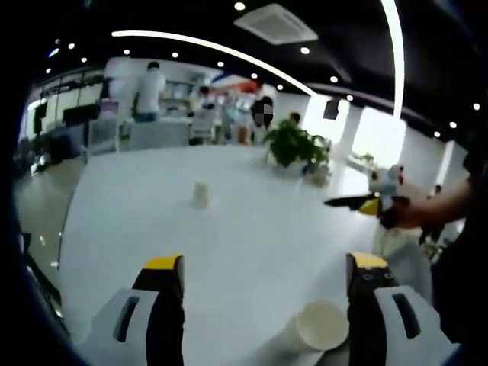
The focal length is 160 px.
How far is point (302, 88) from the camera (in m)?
4.726
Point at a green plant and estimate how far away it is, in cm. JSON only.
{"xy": [292, 144], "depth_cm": 77.6}
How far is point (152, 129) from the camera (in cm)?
84.0
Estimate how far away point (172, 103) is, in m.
3.768
